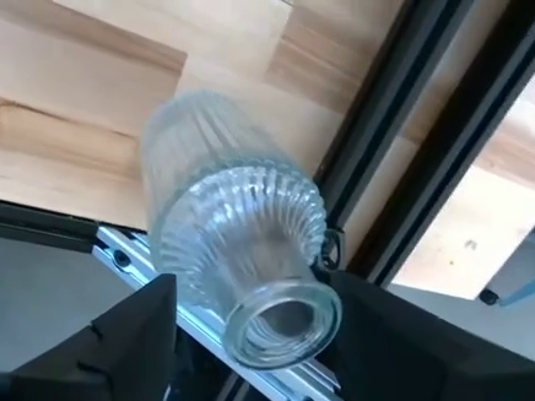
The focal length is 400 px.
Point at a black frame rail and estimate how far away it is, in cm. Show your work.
Position in the image: (431, 146)
Opposite edges: (434, 125), (478, 153)
Apparent size = √((478 - 434)² + (153 - 125)²) = 52 px
Actual size ≈ 2.8 cm
Depth = focal length × actual size / apparent size = 400 × 2.8 / 52 = 21.5 cm
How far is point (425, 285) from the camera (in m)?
0.302
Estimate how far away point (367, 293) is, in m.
0.089
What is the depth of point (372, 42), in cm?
19.2
